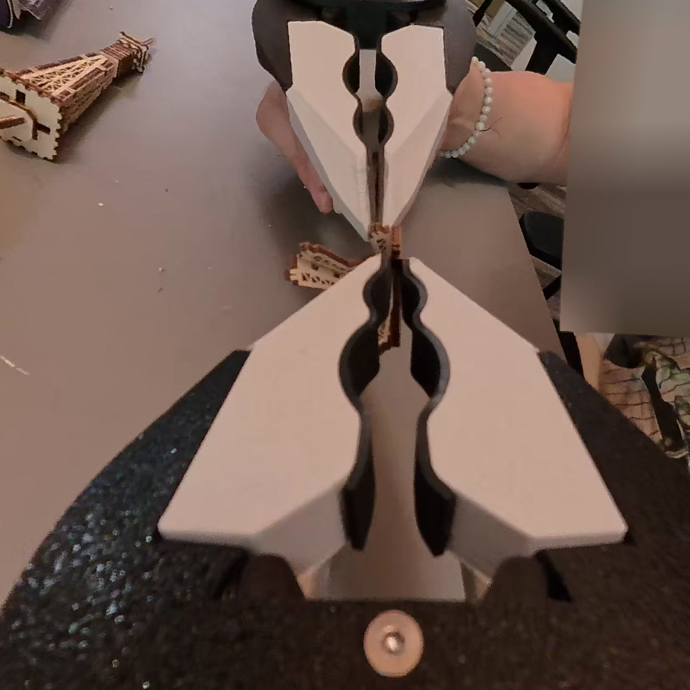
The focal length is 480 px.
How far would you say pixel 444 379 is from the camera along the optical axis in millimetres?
91

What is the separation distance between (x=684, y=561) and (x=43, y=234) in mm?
209

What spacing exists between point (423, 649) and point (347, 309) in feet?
0.23

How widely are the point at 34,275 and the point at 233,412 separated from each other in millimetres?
129

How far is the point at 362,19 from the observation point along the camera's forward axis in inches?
7.55

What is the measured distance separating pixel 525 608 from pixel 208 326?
0.17 metres

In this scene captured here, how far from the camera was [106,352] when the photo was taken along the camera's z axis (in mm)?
173

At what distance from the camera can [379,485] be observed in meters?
0.19

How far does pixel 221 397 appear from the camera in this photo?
3.52 inches

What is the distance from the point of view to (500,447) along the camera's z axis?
76 mm

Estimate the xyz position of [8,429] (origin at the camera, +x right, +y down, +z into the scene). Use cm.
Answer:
(-9.3, 2.3, 14.8)

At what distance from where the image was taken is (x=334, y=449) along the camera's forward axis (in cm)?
7.8

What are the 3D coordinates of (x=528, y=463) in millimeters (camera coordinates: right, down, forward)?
(28, 18, 73)

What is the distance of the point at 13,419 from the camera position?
5.90 inches

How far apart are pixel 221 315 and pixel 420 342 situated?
0.394ft

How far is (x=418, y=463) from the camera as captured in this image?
77 millimetres

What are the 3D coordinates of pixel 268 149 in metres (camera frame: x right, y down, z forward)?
(-0.043, -0.115, 0.281)

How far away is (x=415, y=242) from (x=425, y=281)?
0.19 meters
